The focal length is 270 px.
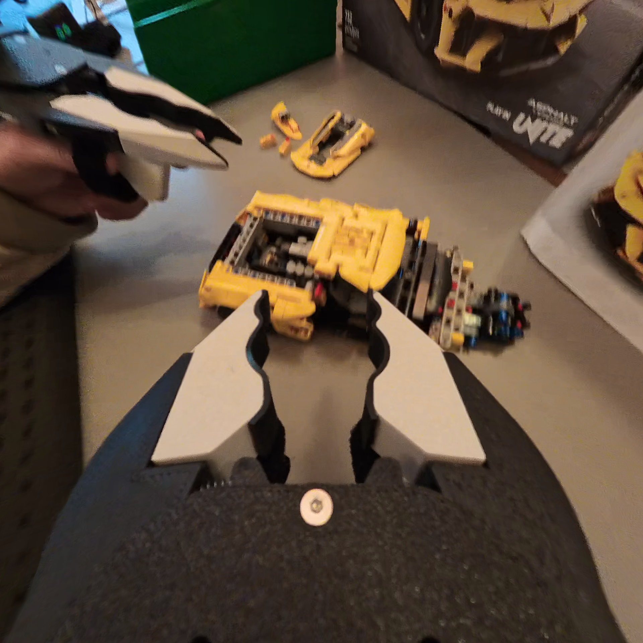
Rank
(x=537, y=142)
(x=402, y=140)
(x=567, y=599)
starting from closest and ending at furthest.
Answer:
(x=567, y=599)
(x=537, y=142)
(x=402, y=140)

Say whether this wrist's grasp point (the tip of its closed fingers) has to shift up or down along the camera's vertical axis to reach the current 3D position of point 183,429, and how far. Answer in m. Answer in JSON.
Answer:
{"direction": "down", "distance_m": 0.042}

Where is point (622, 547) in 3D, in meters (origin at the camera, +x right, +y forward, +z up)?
(0.176, 0.158, -0.132)

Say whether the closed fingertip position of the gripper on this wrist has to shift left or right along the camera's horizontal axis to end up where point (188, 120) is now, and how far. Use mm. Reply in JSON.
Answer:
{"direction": "left", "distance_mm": 103}

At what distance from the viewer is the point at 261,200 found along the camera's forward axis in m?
0.244

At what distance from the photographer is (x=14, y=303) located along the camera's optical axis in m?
0.275

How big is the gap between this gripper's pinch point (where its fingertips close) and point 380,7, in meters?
0.435

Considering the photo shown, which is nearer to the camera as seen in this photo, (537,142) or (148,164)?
(148,164)

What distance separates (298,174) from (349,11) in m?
0.274

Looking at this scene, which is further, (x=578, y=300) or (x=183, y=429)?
(x=578, y=300)

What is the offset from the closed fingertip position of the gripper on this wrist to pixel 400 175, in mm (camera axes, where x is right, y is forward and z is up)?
(91, 155, 151)

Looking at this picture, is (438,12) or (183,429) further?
(438,12)

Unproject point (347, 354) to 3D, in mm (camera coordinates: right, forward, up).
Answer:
(22, 229, -28)

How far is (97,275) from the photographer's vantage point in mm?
305

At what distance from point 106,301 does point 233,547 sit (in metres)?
0.329

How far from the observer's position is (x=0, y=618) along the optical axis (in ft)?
0.544

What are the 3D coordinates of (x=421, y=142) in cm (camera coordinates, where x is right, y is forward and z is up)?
(12.1, 32.6, 21.6)

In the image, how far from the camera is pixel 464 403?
0.243 feet

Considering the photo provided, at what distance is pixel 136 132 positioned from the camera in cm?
17.3

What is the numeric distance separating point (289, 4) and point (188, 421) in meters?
0.539

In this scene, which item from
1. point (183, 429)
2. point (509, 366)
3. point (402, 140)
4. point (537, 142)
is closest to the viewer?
point (183, 429)

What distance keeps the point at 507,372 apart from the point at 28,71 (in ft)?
1.256

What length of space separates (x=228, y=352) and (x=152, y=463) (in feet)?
0.127

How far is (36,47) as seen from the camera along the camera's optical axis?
18.4 cm

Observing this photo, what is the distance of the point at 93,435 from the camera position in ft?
0.747

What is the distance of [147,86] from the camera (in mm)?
203

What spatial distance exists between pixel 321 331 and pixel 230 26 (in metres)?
0.432
